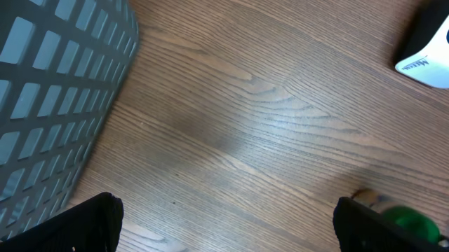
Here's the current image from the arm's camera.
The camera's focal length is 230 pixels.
What forward advance puts the fingertips level with the grey plastic lattice basket located at (69, 38)?
(A) 4.2 inches
(B) 7.4 inches
(A)
In the wrist camera, up or down from the end effector centerline, how far is the grey plastic lattice basket located at (69, 38)?
(A) down: 2.3 inches
(B) up: 2.3 inches
(B)
The grey plastic lattice basket located at (69, 38) sideways from the fingers: how far?
(A) left: 4.5 inches
(B) right: 4.5 inches
(A)
